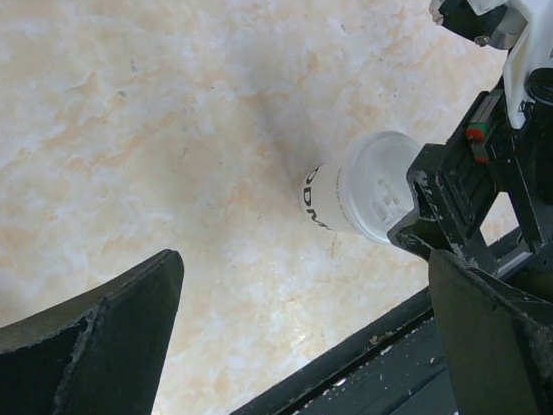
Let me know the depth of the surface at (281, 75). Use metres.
~0.427 metres
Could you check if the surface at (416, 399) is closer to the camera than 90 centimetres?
yes
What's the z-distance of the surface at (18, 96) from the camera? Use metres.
~0.337 metres
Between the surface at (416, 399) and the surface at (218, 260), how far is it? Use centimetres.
~27.2 centimetres
